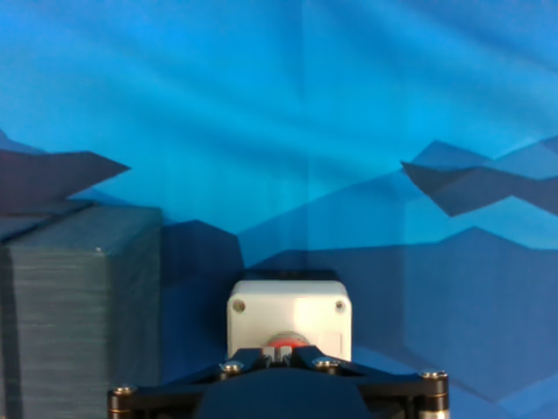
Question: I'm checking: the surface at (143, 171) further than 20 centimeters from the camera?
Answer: Yes

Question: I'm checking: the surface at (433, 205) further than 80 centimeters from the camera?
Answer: No

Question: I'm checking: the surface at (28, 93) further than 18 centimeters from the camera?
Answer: Yes

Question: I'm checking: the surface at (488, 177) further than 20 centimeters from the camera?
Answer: Yes

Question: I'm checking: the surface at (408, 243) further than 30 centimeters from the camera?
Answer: Yes

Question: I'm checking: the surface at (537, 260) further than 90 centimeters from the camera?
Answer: No

